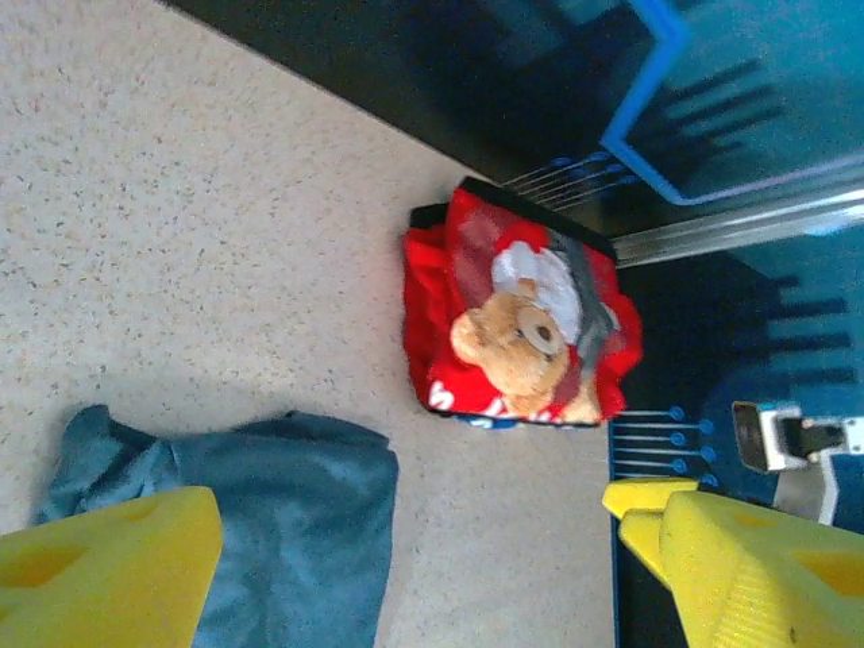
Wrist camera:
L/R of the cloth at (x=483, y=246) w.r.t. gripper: right
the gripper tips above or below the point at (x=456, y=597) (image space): above
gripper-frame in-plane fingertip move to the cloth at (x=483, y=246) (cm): 4 to the right; 9 down
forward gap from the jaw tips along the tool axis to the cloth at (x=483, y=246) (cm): 40
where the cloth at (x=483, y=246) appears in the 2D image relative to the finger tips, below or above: above
